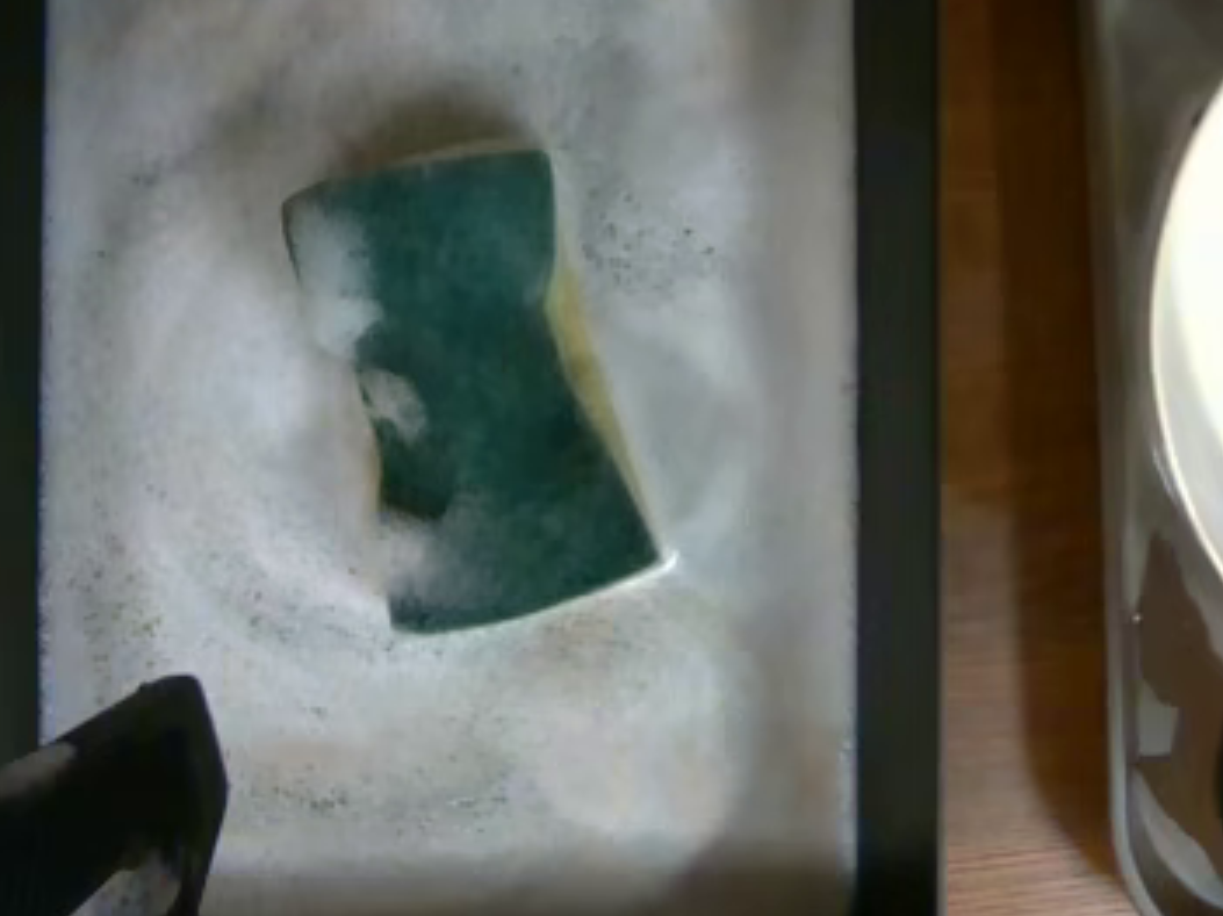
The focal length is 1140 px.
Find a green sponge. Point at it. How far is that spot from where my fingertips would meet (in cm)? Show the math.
Where the fingertips would meet: pixel (715, 735), depth ≈ 9.5 cm
Green sponge: pixel (433, 276), depth ≈ 21.2 cm
Forward = object depth − fingertip depth = 21.2 − 9.5 = 11.7 cm
Right of the fingertips ≈ -5.4 cm
Down from the fingertips ≈ -4.5 cm
Distance = √(forward² + right² + down²) = √(11.7² + (-5.4)² + (-4.5)²) = 13.6 cm
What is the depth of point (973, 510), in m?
0.259
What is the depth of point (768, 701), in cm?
25.1
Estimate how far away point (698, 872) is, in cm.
24.9
